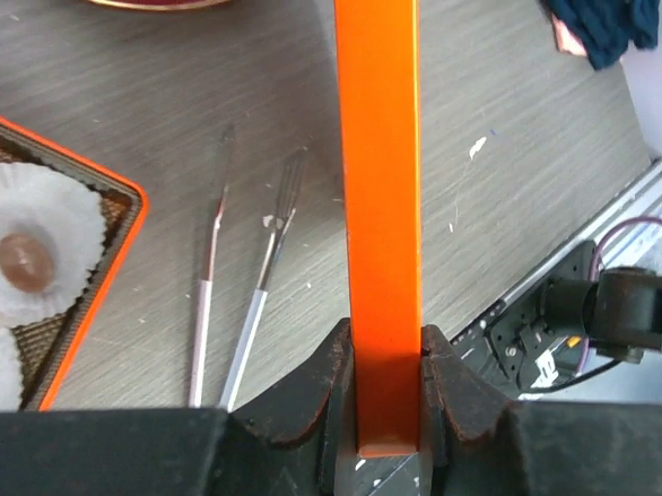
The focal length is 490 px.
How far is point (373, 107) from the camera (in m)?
0.099
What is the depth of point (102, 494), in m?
0.031
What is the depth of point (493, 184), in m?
0.516
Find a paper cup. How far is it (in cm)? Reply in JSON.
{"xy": [16, 198], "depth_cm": 29.3}
